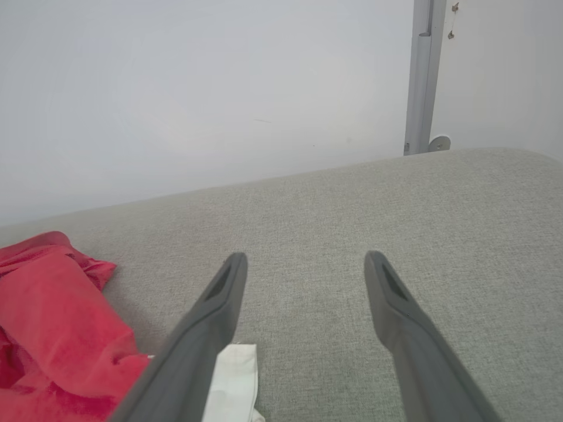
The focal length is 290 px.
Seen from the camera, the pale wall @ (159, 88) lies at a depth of 47 cm.
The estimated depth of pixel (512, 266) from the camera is 22 cm.
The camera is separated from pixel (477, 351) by 18 cm.
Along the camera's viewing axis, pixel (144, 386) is 6 cm out.
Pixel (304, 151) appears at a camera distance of 54 cm.
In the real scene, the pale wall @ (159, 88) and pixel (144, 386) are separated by 49 cm, point to point.
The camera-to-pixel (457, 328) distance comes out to 19 cm.
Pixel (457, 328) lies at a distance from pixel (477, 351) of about 2 cm.
